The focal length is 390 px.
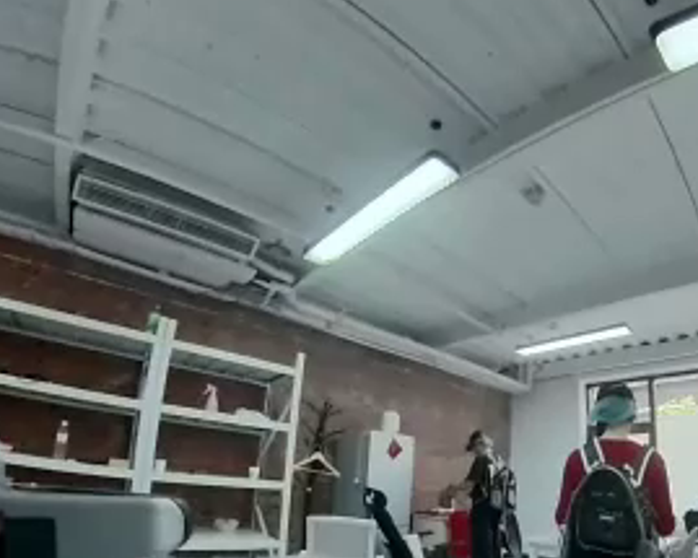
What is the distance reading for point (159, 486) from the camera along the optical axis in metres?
2.56

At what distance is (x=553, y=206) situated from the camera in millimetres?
2439

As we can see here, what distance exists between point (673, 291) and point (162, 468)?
402.0 cm

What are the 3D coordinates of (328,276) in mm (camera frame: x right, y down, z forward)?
(-190, -27, 3708)

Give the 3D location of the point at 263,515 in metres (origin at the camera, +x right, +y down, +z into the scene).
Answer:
(-0.760, 1.835, 2.783)

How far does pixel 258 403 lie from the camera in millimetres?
3316

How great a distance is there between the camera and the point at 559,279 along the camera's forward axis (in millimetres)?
3184

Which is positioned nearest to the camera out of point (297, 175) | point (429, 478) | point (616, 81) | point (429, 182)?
point (616, 81)

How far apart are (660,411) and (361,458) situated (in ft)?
12.64

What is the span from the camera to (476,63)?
173.8 cm

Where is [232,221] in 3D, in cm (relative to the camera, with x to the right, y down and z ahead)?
(-82.5, -41.9, 290.9)

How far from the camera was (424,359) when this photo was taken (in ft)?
14.42

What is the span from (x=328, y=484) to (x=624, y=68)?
11.747 ft

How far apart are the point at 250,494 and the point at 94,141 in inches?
108.66

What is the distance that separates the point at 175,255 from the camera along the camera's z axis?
2.95m

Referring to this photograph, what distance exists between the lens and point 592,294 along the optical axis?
3.10 meters

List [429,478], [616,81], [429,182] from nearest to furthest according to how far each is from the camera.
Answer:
1. [616,81]
2. [429,182]
3. [429,478]

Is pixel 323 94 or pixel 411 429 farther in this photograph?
pixel 411 429

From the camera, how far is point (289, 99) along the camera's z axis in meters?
2.10

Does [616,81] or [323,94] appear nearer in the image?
[616,81]

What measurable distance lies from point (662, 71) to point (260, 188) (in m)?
2.32

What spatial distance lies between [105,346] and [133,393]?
16.24 inches

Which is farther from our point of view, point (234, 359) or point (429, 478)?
point (429, 478)
